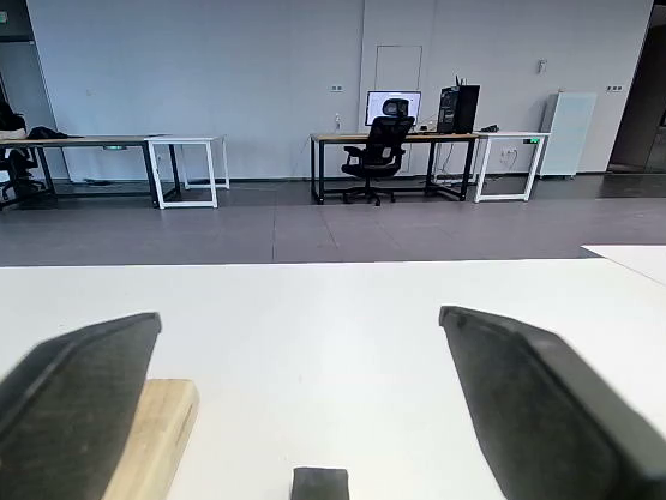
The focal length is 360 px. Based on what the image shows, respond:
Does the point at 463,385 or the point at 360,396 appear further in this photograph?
the point at 360,396

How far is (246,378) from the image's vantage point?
22.9cm

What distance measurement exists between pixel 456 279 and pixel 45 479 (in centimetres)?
38.2

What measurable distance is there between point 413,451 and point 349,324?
12.3 cm

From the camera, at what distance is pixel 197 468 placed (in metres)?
0.168

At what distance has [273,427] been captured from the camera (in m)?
0.193

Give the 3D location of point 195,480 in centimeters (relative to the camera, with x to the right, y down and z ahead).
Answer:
(-6.5, 10.9, 16.3)

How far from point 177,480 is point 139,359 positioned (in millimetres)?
123

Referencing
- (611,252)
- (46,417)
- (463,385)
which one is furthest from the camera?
(611,252)

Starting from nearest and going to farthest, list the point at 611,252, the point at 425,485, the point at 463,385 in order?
1. the point at 463,385
2. the point at 425,485
3. the point at 611,252

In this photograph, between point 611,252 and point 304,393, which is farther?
point 611,252

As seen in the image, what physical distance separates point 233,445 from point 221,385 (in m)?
0.048

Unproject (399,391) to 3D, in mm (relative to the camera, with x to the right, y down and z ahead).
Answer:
(42, 89, 226)

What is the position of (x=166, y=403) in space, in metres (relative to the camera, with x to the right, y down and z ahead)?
(-0.091, 0.084, 0.190)

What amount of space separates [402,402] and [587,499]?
0.176 m

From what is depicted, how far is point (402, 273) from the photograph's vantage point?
39.7 cm

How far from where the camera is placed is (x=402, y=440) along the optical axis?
191 mm

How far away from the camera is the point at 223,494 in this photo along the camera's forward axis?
0.156 metres

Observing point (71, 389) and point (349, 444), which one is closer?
point (71, 389)

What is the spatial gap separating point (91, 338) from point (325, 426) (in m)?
0.160

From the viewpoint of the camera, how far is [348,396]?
0.717ft

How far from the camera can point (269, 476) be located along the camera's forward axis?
166 millimetres

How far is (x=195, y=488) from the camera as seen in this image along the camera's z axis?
0.159 meters
